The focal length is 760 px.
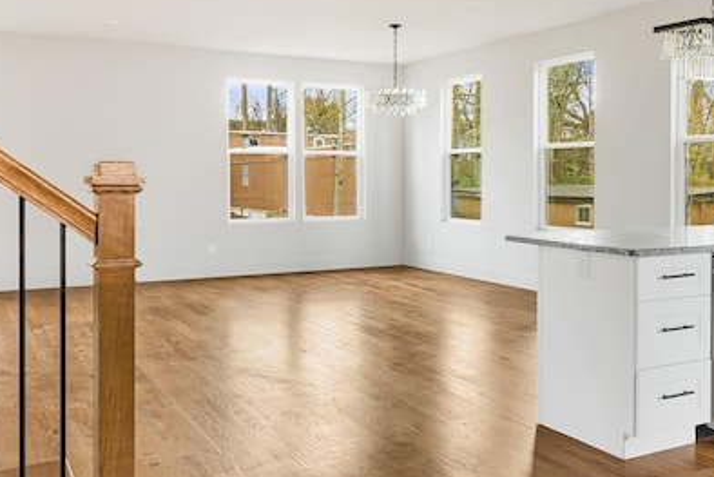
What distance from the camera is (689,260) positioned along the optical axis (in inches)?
131

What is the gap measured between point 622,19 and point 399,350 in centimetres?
359

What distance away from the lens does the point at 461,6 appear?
20.7 ft

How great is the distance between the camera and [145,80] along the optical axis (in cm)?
836

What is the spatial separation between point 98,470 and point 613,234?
8.81 ft

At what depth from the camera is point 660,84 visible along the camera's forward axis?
6111 mm

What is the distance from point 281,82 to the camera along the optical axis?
9117 mm

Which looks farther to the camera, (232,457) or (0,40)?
(0,40)

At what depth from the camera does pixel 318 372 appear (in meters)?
4.68

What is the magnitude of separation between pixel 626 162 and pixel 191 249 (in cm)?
482

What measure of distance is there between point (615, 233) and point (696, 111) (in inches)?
104

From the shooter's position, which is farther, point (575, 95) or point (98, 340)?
point (575, 95)

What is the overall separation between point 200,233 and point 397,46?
307 cm

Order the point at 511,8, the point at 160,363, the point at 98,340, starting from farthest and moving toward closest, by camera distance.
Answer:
the point at 511,8
the point at 160,363
the point at 98,340

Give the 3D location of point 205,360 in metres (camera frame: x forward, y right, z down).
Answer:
(5.04, -0.97, 0.78)

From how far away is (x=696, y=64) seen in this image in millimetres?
3630

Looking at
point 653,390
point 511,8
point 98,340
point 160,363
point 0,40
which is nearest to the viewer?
point 98,340

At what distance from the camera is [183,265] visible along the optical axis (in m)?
8.71

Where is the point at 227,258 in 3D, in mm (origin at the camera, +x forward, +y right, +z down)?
(8955, -1493, 222)

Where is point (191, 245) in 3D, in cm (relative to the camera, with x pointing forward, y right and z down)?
(873, -186, 7)

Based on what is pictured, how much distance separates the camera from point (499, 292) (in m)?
7.67

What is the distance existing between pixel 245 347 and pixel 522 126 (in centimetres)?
395

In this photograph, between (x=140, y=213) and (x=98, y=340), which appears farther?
(x=140, y=213)
